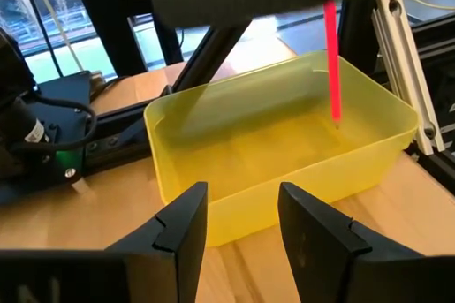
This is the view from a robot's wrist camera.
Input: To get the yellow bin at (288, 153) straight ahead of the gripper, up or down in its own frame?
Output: Down.
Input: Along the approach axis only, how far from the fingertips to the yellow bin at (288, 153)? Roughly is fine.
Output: Approximately 0.16 meters.
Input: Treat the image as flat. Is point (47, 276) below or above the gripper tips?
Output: Below.
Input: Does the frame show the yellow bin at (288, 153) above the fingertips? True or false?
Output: True.
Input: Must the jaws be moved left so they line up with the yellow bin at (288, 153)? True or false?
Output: false
